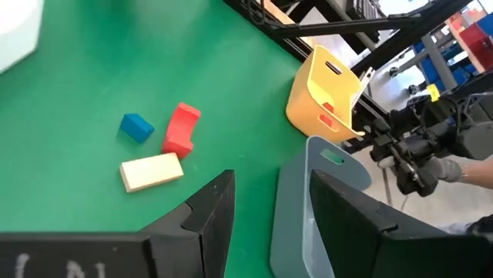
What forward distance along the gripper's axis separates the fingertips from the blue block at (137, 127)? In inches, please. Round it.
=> 6
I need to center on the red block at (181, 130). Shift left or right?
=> left
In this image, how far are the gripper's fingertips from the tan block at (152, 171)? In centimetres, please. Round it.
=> 20
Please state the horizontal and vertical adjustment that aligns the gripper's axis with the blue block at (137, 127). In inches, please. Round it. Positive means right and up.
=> -5, -1
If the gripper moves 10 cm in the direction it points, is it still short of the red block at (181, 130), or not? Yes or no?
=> yes
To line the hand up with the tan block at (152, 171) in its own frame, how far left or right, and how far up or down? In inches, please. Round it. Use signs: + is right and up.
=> -4, -3
